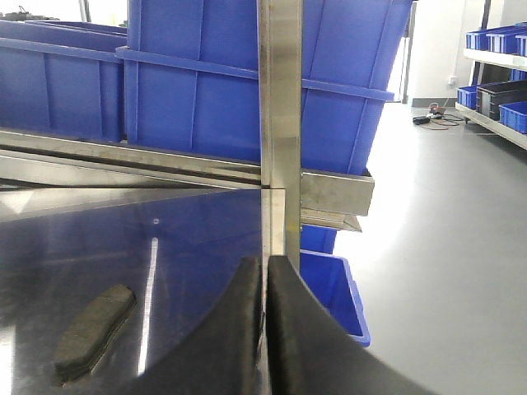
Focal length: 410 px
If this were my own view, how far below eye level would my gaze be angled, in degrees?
23°
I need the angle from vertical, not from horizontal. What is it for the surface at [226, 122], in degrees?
2°
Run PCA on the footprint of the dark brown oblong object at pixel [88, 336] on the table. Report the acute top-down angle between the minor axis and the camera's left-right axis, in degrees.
10°
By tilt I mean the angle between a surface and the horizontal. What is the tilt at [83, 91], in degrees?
86°
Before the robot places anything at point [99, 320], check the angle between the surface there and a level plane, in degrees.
2°
